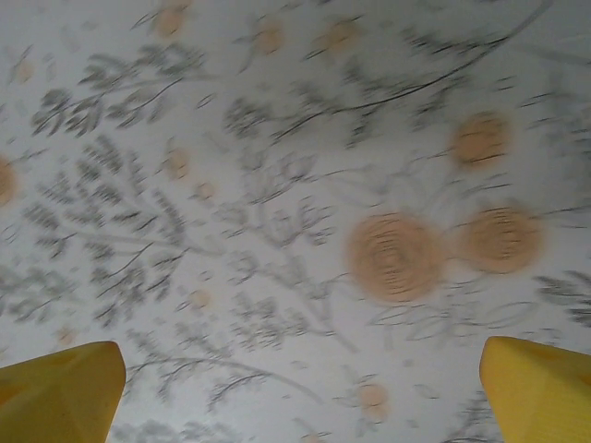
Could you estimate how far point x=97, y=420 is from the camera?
Point x=97, y=420 lies at roughly 3.3 inches from the camera.
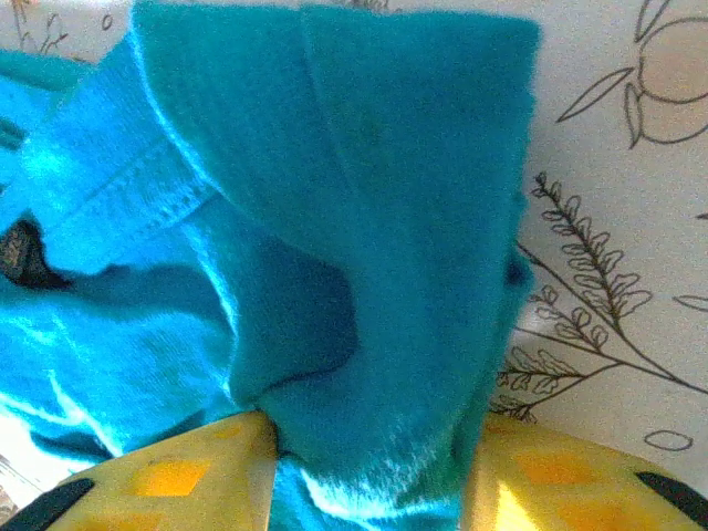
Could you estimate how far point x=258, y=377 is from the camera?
Point x=258, y=377 lies at roughly 3.2 inches from the camera.
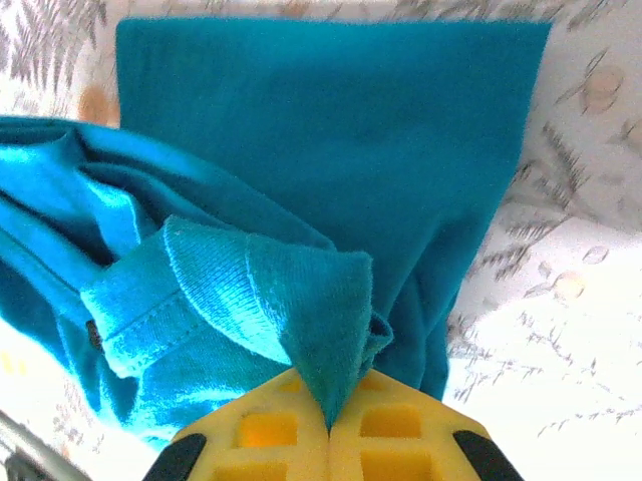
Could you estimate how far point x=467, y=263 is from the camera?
Point x=467, y=263 lies at roughly 5.8 inches from the camera.
